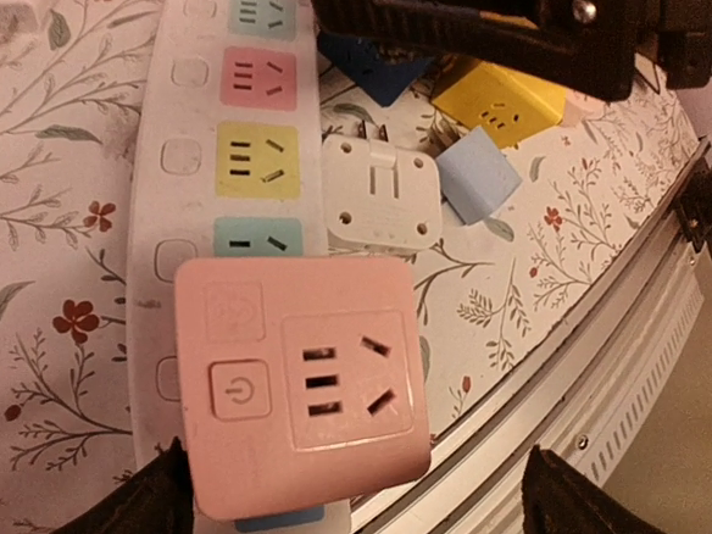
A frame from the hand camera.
[request] Where in the image do you see the yellow cube, and how far from the camera (in meters)?
[reply] (501,104), 0.214 meters
[request] Find the pink cube plug. Give the pixel, then the depth in meters.
[reply] (299,383), 0.088 meters
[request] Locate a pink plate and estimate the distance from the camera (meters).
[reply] This photo doesn't show any pink plate.
[request] is point (118,401) further away than 0.1 meters from cam
Yes or no?
[reply] yes
